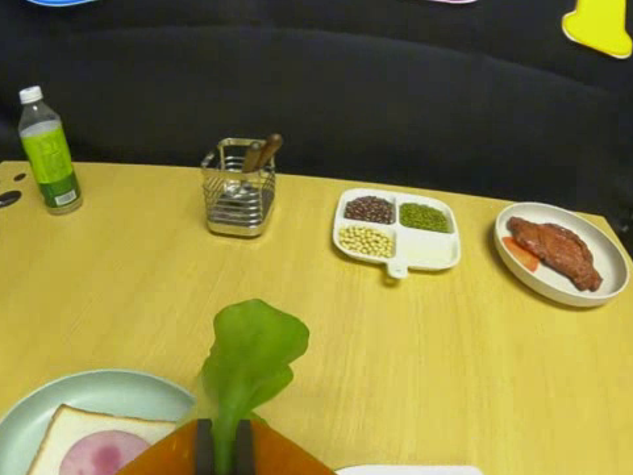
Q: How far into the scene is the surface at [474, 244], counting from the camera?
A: 55.1 cm
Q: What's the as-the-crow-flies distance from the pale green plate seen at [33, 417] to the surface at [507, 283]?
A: 51.9 cm
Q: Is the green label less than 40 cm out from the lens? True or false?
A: False
